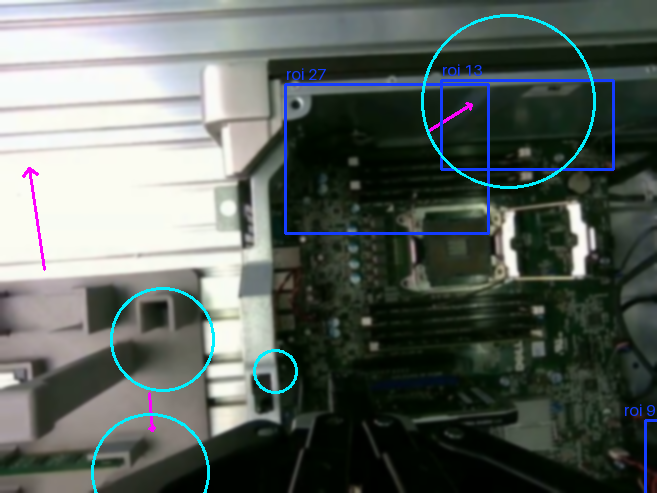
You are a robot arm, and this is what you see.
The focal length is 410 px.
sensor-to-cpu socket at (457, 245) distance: 36 centimeters.
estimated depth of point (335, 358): 36 centimeters.
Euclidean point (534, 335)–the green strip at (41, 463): 43 centimeters.
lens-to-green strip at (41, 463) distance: 34 centimeters.
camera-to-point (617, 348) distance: 35 centimeters.
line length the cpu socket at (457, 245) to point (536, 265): 7 centimeters.
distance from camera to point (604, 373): 36 centimeters.
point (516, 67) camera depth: 21 centimeters.
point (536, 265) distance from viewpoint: 36 centimeters.
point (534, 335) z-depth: 34 centimeters.
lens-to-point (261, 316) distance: 20 centimeters.
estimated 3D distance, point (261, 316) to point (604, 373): 33 centimeters.
